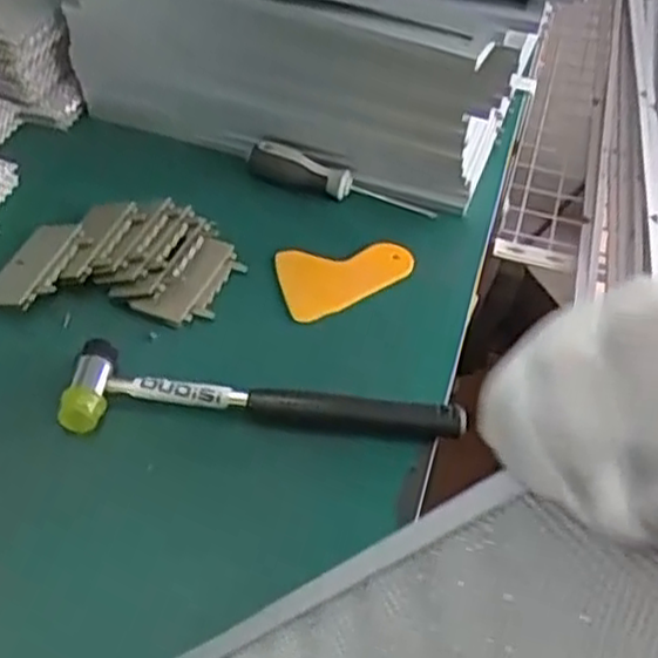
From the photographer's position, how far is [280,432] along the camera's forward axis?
0.54 metres

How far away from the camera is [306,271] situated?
624mm

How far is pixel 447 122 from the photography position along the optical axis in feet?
2.06

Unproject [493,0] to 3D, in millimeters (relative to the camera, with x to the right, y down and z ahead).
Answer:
(104, -209, 554)

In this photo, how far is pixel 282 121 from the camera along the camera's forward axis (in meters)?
0.69

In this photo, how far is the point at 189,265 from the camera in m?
0.60

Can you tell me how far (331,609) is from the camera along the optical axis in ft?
1.10

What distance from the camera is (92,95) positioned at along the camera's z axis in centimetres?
74.1

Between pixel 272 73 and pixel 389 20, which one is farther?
pixel 272 73

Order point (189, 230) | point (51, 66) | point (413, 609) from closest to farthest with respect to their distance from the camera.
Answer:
point (413, 609) → point (189, 230) → point (51, 66)

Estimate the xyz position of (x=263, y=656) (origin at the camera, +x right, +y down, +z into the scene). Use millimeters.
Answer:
(-27, 137, 366)

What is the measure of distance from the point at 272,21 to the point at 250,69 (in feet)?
0.20

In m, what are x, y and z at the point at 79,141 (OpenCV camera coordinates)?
(-0.212, -0.159, 0.735)

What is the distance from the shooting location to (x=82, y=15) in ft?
2.22

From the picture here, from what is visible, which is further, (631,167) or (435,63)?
(631,167)

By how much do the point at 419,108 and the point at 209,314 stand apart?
0.21 m

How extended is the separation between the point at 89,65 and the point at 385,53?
27.1cm

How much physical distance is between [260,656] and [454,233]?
0.41 meters

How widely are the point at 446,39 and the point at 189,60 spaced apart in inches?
8.36

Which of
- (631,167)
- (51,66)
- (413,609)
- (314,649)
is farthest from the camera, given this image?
(631,167)

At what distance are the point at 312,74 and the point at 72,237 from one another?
0.686 feet

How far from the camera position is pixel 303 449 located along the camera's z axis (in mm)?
541

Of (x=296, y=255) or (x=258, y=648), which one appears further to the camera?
(x=296, y=255)
